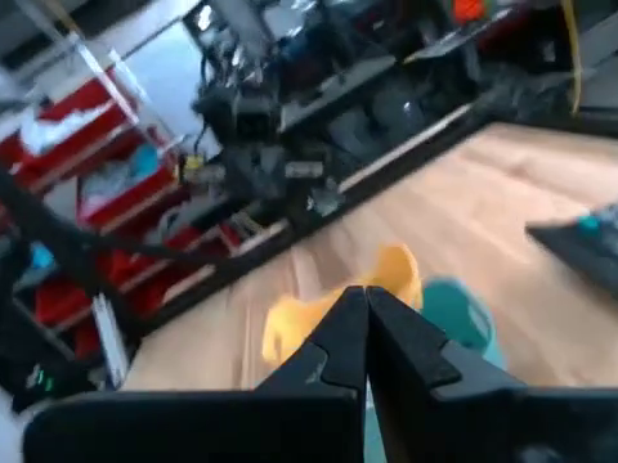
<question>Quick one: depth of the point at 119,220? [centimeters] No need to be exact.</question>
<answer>Its depth is about 232 centimeters.</answer>
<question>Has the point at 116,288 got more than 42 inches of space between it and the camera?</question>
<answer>No.</answer>
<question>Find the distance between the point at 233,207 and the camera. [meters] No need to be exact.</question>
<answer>The depth is 1.21 meters.</answer>
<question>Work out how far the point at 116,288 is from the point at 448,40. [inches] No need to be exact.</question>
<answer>Best guess: 112 inches.</answer>
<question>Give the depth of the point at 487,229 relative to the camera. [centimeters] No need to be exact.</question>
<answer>45 centimeters from the camera.</answer>
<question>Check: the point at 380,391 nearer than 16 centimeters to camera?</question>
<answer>Yes.</answer>
